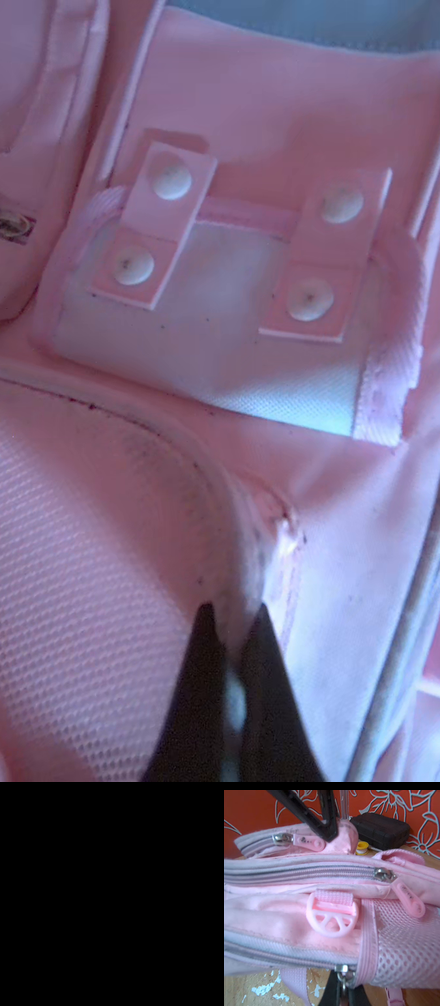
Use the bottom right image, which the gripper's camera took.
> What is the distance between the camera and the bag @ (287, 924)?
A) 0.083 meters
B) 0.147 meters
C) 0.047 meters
A
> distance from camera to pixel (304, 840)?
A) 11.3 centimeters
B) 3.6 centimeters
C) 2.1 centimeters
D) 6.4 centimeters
A
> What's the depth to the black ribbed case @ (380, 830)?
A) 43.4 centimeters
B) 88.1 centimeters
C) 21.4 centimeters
A
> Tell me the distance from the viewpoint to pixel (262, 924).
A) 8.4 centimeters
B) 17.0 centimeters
A
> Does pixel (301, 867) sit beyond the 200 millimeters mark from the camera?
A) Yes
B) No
B
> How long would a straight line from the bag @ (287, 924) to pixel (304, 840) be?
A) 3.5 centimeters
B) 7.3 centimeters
B
